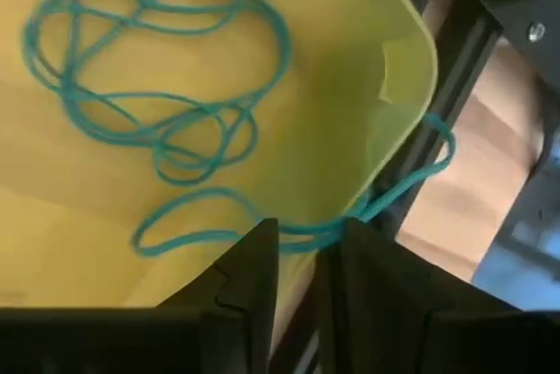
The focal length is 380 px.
In this wrist-cam shot, is the yellow bin seen at 30,198 right of the fingers?
Options: No | Yes
No

If we only count the gripper's forward direction, how far is the yellow bin seen at 30,198 from the fingertips?
Options: 61 mm | 30 mm
30 mm

